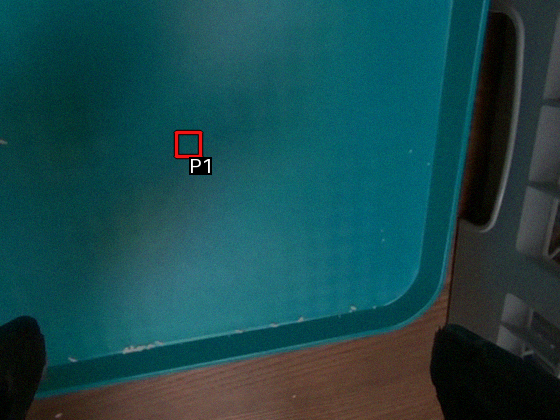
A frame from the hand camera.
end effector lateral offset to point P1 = 32 millimeters to the left
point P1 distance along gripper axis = 178 millimeters
